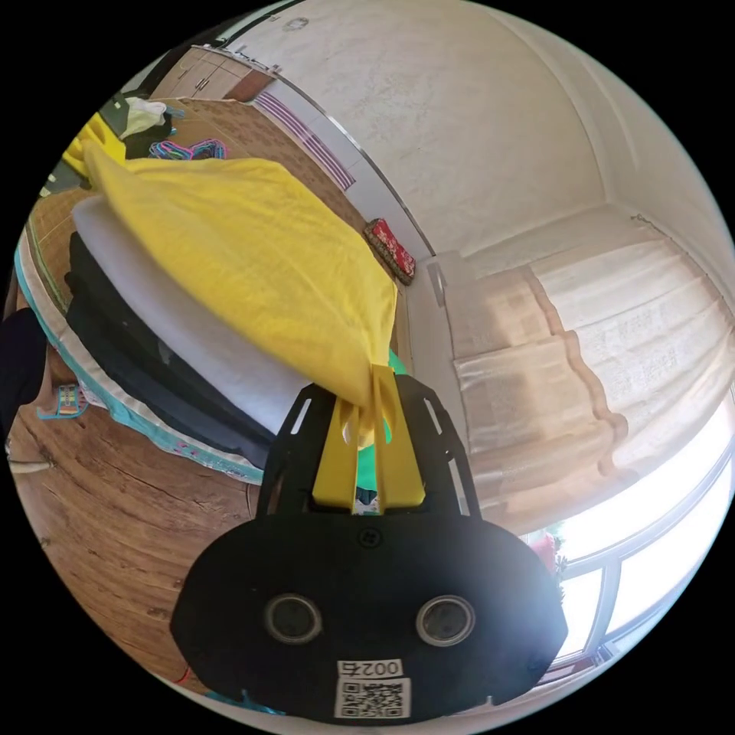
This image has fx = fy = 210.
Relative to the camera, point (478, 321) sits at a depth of 133 cm.
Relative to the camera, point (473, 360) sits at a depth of 120 cm.
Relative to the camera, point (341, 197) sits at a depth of 156 cm.
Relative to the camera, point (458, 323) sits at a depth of 142 cm.
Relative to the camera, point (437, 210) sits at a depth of 171 cm.
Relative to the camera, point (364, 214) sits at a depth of 180 cm.
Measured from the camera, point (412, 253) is 208 cm away.
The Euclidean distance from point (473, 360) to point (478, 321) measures 32 cm.
